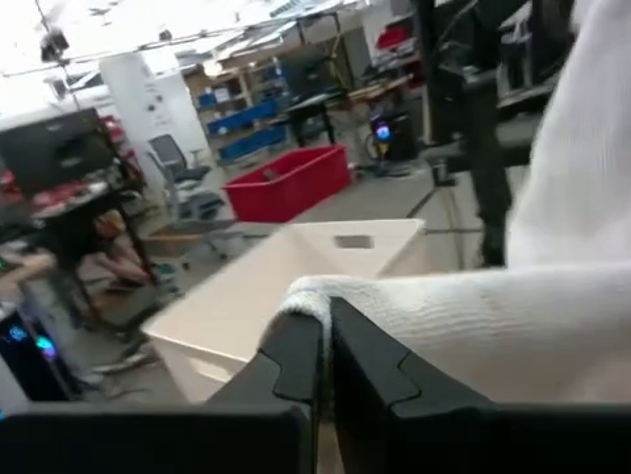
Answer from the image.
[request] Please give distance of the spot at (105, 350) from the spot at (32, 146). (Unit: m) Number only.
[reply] 1.42
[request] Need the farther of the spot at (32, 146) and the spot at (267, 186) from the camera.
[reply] spot at (32, 146)
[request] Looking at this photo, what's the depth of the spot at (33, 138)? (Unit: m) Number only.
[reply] 2.58
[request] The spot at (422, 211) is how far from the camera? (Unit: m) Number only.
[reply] 3.44
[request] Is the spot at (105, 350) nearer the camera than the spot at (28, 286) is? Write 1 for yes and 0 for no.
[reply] 0
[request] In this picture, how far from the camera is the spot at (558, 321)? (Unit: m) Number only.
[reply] 0.13
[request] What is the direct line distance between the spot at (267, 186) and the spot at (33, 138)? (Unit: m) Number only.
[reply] 1.77
